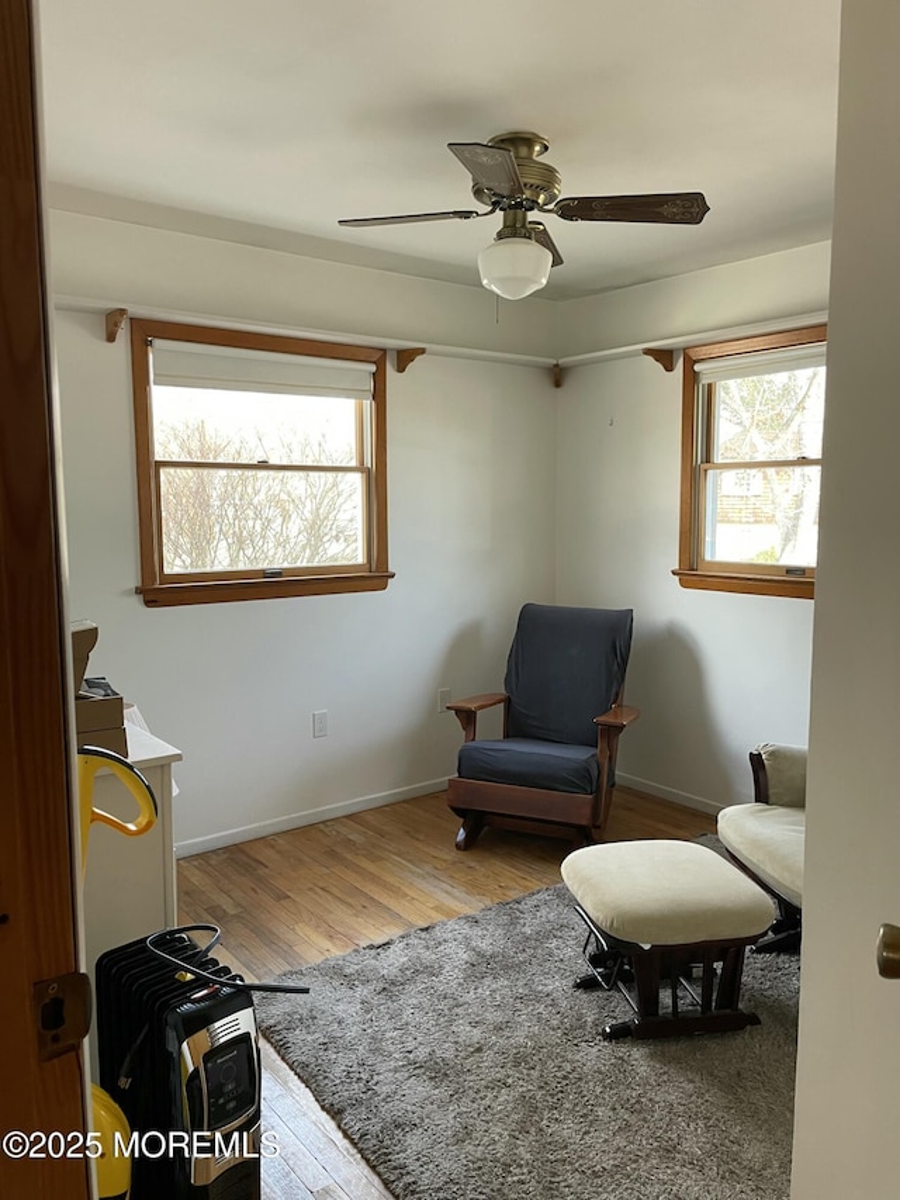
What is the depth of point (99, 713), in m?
1.892
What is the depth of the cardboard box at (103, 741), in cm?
191.1
